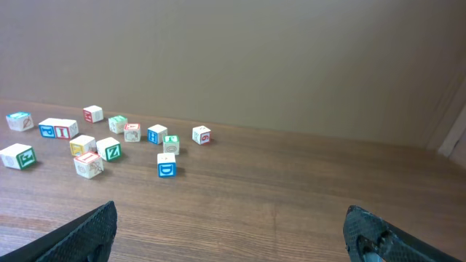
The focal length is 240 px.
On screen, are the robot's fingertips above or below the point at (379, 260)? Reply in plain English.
In the picture, the robot's fingertips are above the point at (379, 260).

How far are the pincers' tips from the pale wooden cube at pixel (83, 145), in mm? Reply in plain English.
About 412 mm.

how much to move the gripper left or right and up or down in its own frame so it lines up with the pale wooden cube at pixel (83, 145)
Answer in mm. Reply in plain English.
The gripper should go 263 mm left and 125 mm down.

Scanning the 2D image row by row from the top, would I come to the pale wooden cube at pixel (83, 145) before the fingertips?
Yes.

